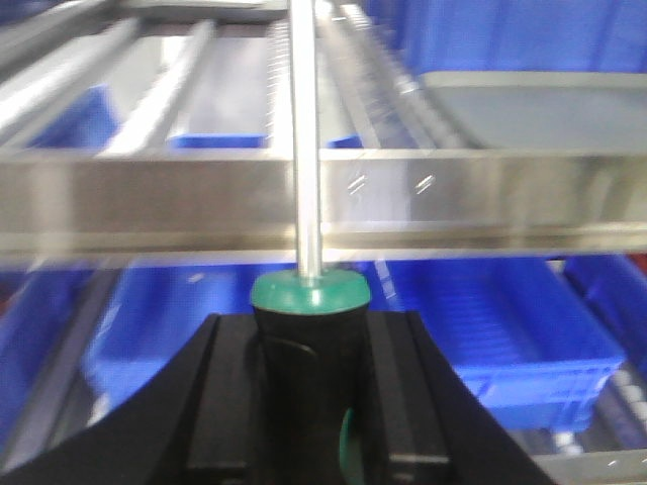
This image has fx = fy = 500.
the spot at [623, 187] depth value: 40.6 cm.
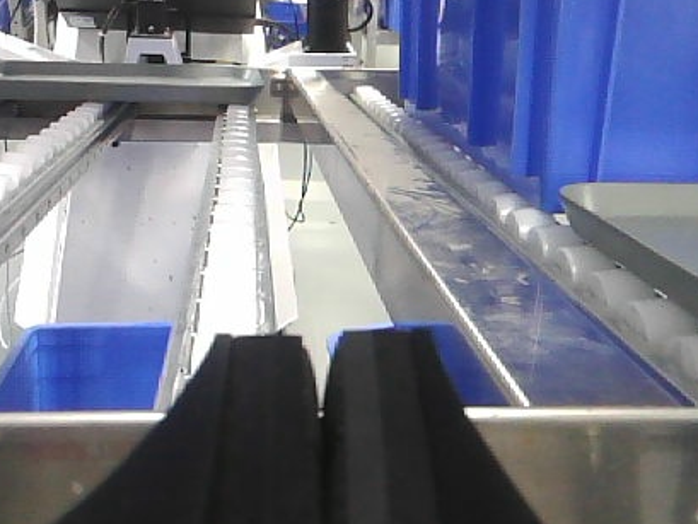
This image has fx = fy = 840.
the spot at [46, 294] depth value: 160.2 cm.
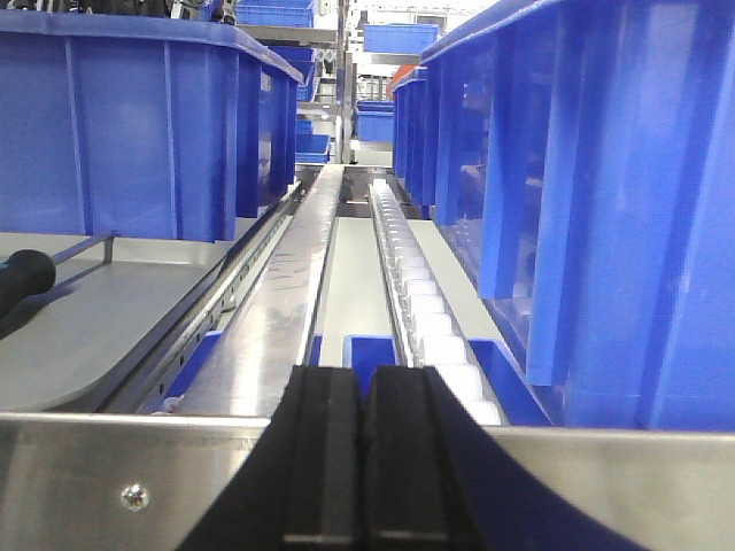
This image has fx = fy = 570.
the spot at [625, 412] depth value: 21.3 cm.
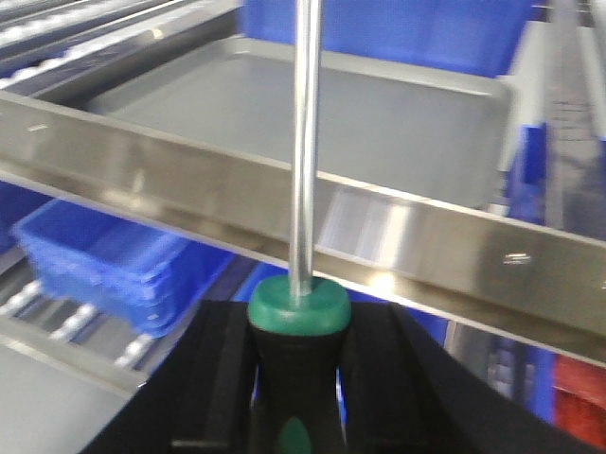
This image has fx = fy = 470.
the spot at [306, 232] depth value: 10.3 cm.
